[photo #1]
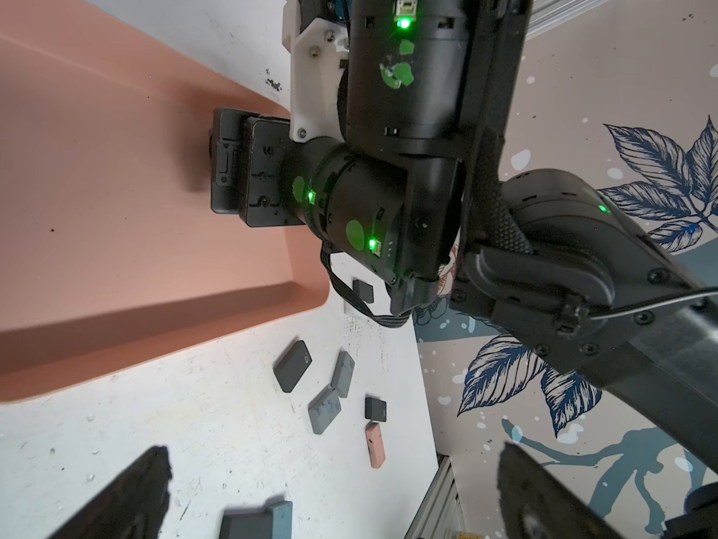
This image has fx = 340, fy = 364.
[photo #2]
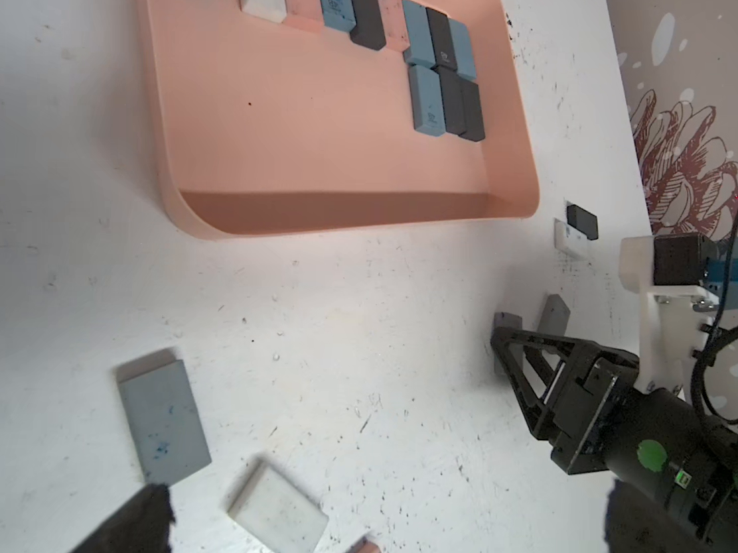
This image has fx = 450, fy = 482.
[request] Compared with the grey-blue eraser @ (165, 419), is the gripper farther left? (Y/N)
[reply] N
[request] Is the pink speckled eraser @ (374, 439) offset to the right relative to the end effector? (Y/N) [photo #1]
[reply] Y
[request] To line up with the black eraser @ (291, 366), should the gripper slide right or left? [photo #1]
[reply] left
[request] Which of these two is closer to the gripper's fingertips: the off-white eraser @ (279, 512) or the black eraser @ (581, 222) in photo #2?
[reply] off-white eraser
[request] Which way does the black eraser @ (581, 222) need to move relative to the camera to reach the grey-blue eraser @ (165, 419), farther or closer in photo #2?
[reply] closer
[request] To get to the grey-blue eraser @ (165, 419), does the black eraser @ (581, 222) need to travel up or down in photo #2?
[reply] down
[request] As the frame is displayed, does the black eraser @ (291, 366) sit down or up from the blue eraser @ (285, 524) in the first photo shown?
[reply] up
